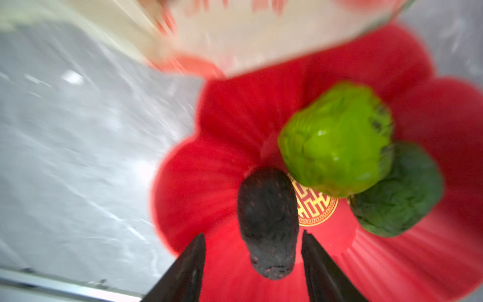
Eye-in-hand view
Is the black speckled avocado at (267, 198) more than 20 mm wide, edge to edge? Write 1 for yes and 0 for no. 1
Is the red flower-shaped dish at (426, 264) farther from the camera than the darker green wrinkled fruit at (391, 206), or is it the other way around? the red flower-shaped dish
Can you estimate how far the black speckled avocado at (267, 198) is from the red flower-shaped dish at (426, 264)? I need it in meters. 0.158 m
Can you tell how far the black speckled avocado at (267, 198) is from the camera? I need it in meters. 0.114 m
